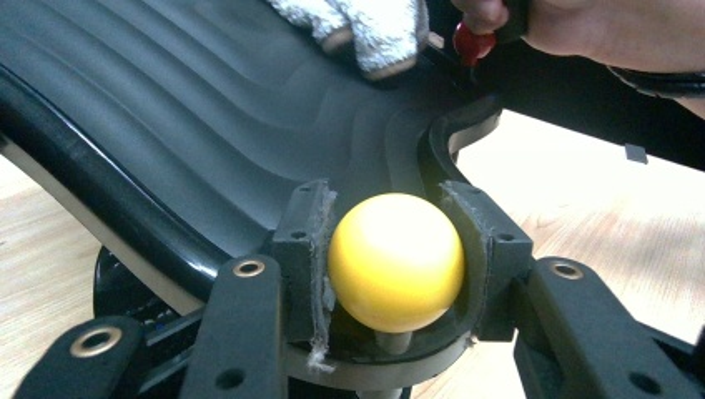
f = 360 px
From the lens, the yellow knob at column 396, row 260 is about 8 cm away.
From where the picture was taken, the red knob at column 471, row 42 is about 24 cm away.
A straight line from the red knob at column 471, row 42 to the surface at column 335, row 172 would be 15 cm long.
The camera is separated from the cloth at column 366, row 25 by 22 cm.
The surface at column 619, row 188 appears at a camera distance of 37 cm.
